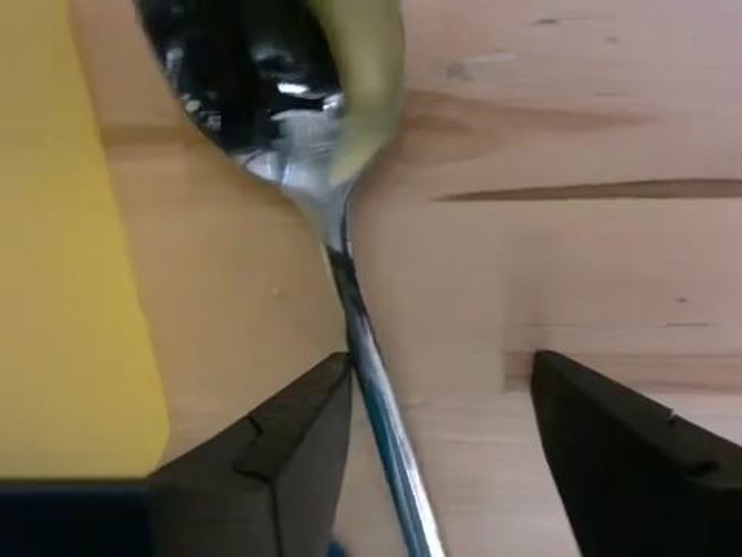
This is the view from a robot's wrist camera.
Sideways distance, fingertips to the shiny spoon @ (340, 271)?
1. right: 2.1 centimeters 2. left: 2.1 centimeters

2

